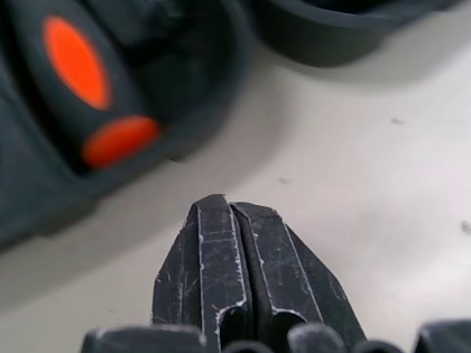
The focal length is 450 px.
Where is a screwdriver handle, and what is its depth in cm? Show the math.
Pixel: (80, 77)
Edges: (26, 60), (94, 22)
Size in the image = sqrt((94 - 26)**2 + (60 - 22)**2) = 78 px
Physical size ~ 2.4 cm
Distance from the camera = focal length * physical size / size in the image = 450 * 2.4 / 78 = 13.8 cm
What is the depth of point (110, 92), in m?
0.127
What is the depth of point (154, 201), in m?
0.141
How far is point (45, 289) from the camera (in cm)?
13.3
